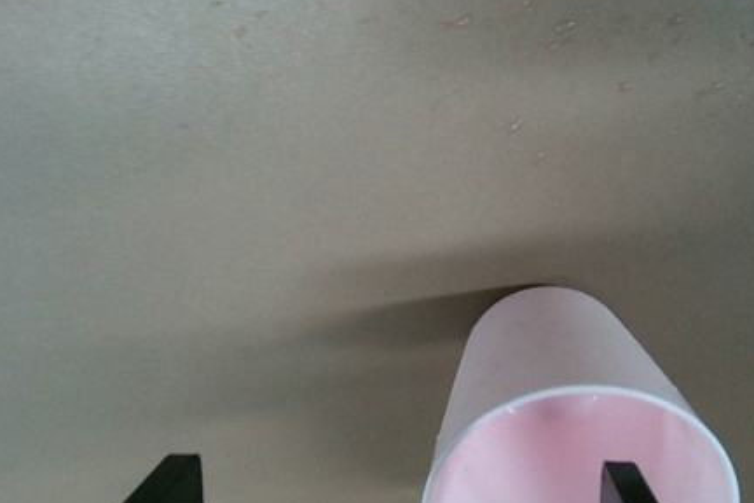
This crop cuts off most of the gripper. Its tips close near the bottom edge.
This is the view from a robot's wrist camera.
[request] Tell me the sideways distance I'd have to cover to line up with the cup.
A: 4 centimeters to the right
B: 4 centimeters to the left
[reply] A: 4 centimeters to the right
